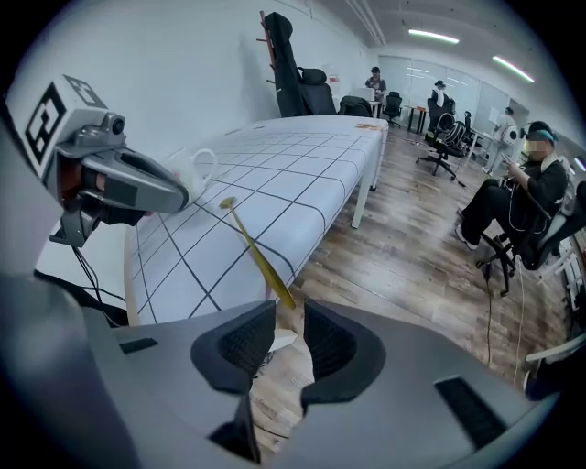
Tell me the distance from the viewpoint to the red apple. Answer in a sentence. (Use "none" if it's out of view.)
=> none
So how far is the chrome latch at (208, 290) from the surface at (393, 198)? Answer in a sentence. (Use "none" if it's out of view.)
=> none
